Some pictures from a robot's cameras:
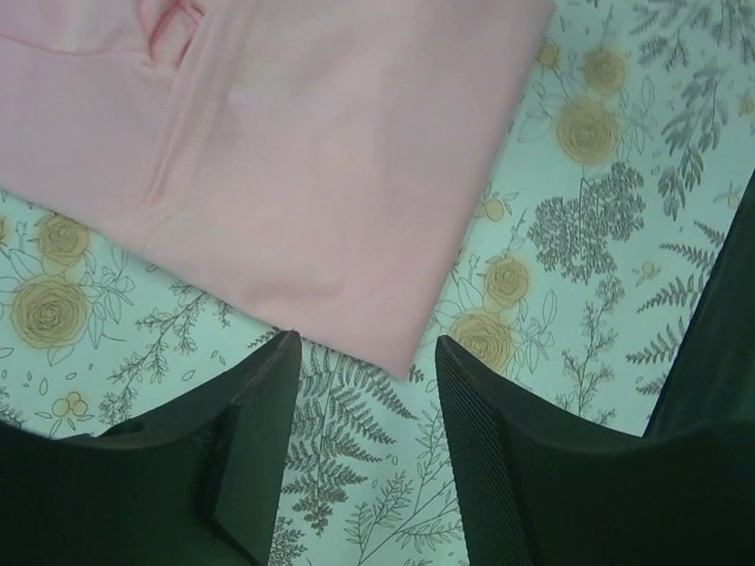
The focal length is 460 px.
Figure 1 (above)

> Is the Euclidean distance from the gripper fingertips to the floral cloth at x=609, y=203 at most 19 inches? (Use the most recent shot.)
Yes
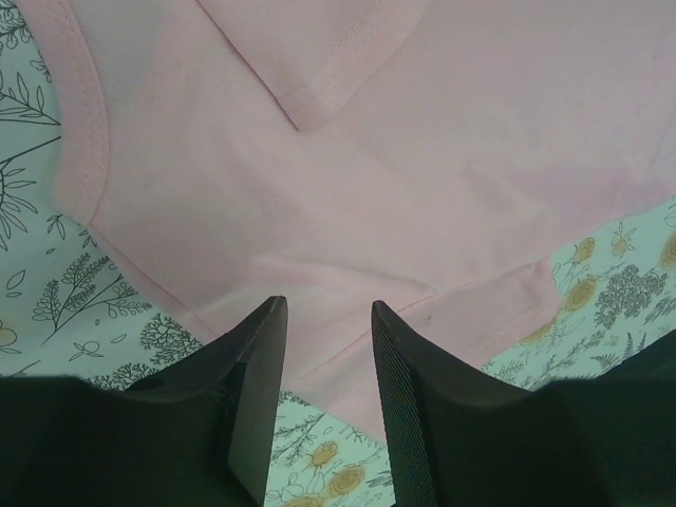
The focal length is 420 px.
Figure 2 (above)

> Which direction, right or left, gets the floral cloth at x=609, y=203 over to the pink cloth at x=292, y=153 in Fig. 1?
left
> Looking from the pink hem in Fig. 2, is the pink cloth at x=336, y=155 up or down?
down
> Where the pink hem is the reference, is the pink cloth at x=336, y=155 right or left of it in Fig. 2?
right
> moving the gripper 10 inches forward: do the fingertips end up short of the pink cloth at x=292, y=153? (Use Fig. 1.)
No
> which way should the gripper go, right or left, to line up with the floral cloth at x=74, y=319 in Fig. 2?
left
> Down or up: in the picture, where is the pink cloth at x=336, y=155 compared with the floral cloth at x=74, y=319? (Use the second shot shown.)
up
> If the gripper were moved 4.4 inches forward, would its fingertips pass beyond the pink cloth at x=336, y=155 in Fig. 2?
Yes
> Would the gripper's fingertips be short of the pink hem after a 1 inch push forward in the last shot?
Yes
